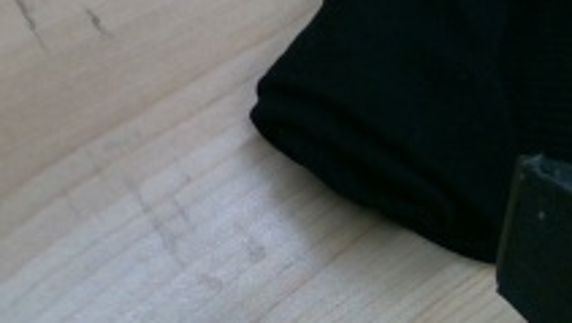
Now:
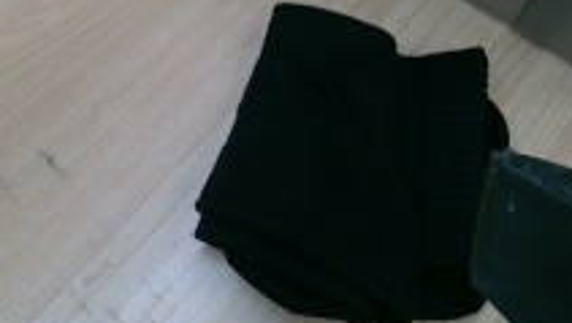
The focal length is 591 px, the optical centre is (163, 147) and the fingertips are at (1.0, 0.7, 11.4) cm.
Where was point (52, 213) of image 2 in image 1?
[86, 70]
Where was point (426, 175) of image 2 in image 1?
[530, 95]
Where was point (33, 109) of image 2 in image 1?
out of view
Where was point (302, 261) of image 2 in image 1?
[381, 148]
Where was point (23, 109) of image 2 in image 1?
out of view
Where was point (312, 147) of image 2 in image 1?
[409, 41]
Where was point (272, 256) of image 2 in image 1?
[347, 136]
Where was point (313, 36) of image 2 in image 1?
out of view
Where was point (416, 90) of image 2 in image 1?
[524, 20]
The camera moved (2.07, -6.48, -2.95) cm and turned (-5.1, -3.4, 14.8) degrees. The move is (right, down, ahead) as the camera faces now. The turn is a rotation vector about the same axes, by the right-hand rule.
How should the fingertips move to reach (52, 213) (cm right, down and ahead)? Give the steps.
Same point in image 1: (86, 70)
Lens distortion: small
Corrected for the turn = (86, 70) rotated by (5.1, 3.4, -14.8) degrees = (96, 35)
Disparity in y = 35 − 213 = -178 px
Pixels from centre = 35 − 147 = -112 px
Depth = (focal length × move down − pixels from centre × move ahead) ÷ disparity = (591 × (-6.48) − (-112) × (-2.95)) ÷ (-178) = (-3829.68 − 330.4) ÷ (-178) = -4160.08 ÷ (-178) = 23.4 cm
Right of the camera = (x − centre x) × depth ÷ focal length = (52 − 163) × 23.4 ÷ 591 = -4.4 cm
Down from the camera = (y − centre y) × depth ÷ focal length = (213 − 147) × 23.4 ÷ 591 = 2.6 cm
From the fingertips = (right, down, depth) − fingertips = (-4.4, 2.6, 23.4) − (1.0, 0.7, 11.4) = (-5.4, 1.9, 12.0) cm
If I closed now, would that point be between the fingertips? no
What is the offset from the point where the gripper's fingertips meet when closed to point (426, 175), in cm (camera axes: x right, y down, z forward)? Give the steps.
Same point in image 1: (530, 95)
Lens distortion: small
Corrected for the turn = (530, 95) rotated by (5.1, 3.4, -14.8) degrees = (554, -64)
Disparity in y = -64 − 175 = -239 px
Pixels from centre = -64 − 147 = -211 px
Depth = (focal length × move down − pixels from centre × move ahead) ÷ disparity = (591 × (-6.48) − (-211) × (-2.95)) ÷ (-239) = (-3829.68 − 622.45) ÷ (-239) = -4452.13 ÷ (-239) = 18.6 cm
Right of the camera = (x − centre x) × depth ÷ focal length = (426 − 163) × 18.6 ÷ 591 = 8.3 cm
Down from the camera = (y − centre y) × depth ÷ focal length = (175 − 147) × 18.6 ÷ 591 = 0.9 cm
From the fingertips = (right, down, depth) − fingertips = (8.3, 0.9, 18.6) − (1.0, 0.7, 11.4) = (7.3, 0.2, 7.2) cm
If I closed now, would that point be between the fingertips? no
